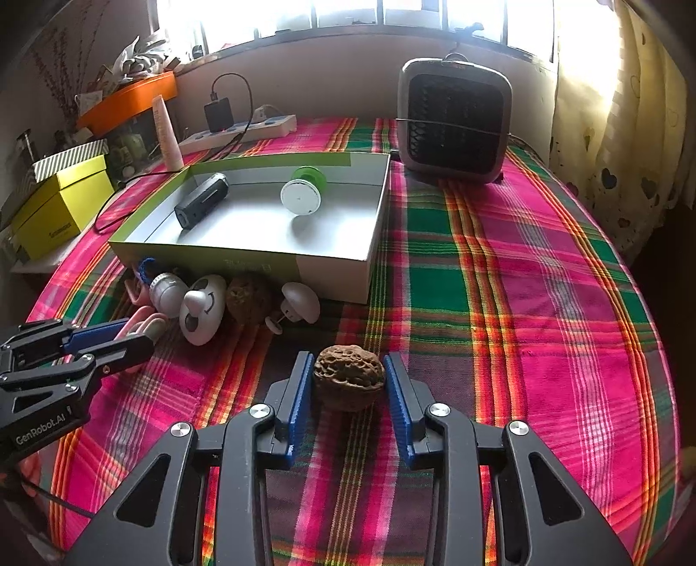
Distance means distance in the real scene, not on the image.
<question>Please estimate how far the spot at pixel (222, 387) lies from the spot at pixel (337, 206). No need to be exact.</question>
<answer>About 169 mm.</answer>
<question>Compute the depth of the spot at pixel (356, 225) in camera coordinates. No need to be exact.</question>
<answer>About 205 mm.</answer>
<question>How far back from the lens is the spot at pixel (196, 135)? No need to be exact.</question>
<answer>About 437 mm.</answer>
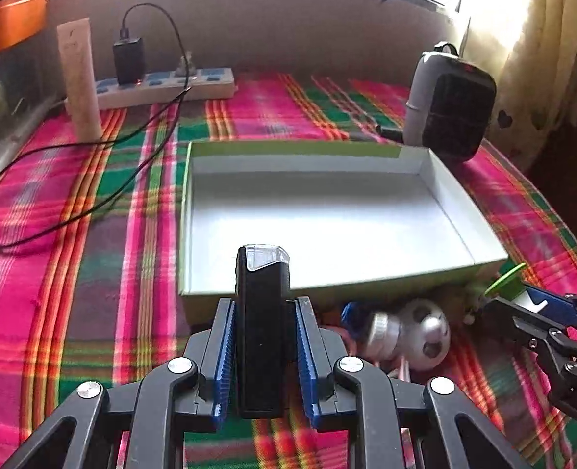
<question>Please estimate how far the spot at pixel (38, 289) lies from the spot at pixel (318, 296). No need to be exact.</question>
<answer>About 192 mm.</answer>
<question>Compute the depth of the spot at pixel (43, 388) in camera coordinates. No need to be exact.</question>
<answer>About 116 mm.</answer>
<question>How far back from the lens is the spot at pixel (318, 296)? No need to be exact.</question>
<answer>About 163 mm.</answer>
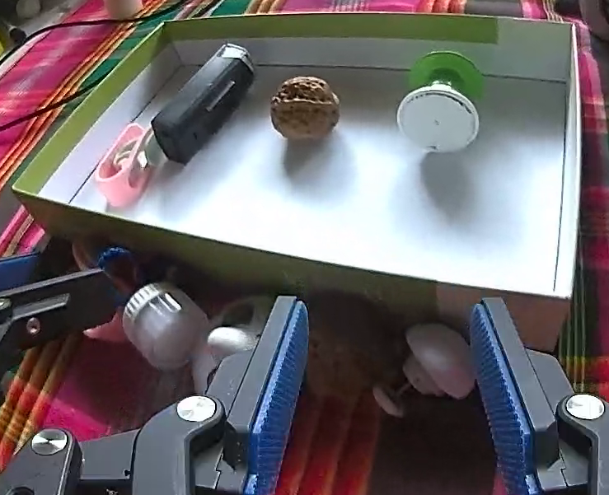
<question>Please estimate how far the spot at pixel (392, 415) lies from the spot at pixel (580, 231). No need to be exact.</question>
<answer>About 97 mm.</answer>
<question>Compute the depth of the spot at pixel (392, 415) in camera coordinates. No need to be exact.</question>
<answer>About 146 mm.</answer>
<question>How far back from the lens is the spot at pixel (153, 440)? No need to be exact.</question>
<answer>About 77 mm.</answer>
